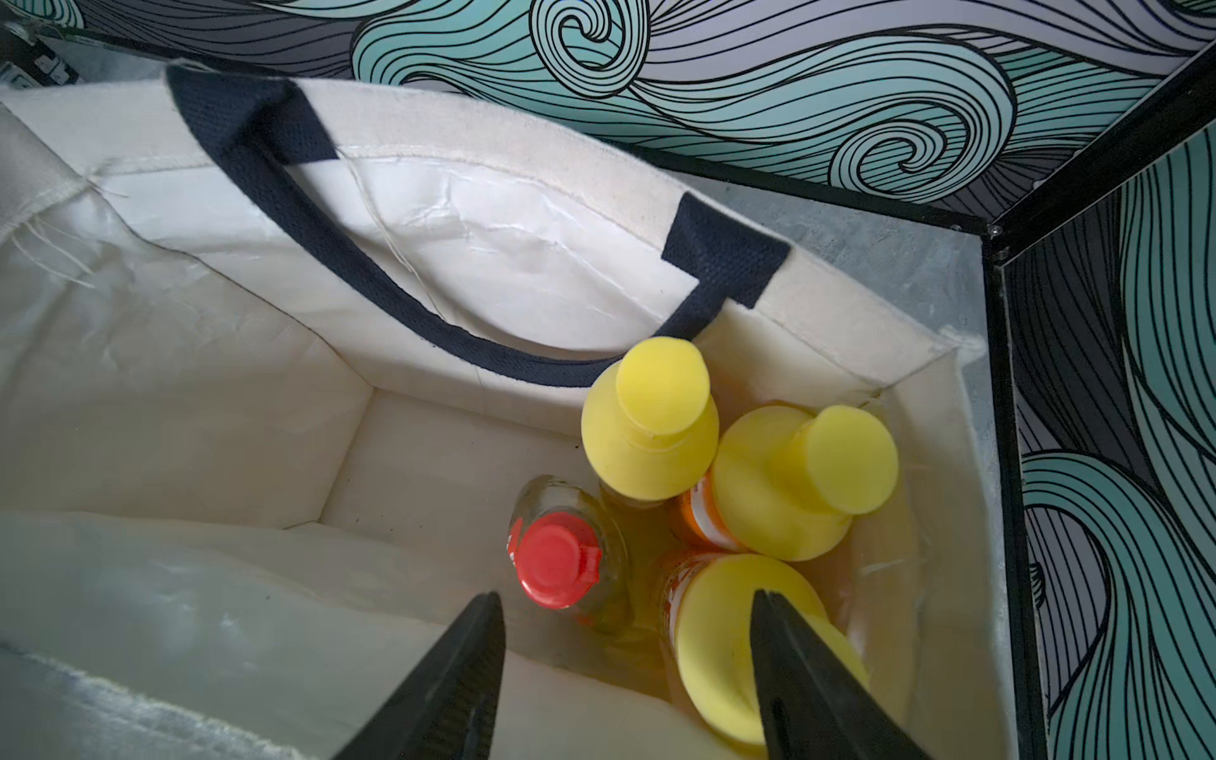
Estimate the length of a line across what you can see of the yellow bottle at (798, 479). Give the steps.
Real span ≈ 5.6 cm
Edge pixels: (713, 464), (888, 496)
Apparent span = √((888 - 713)² + (496 - 464)²) = 178 px
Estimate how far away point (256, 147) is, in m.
0.156
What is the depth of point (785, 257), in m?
0.131
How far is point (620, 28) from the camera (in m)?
0.393
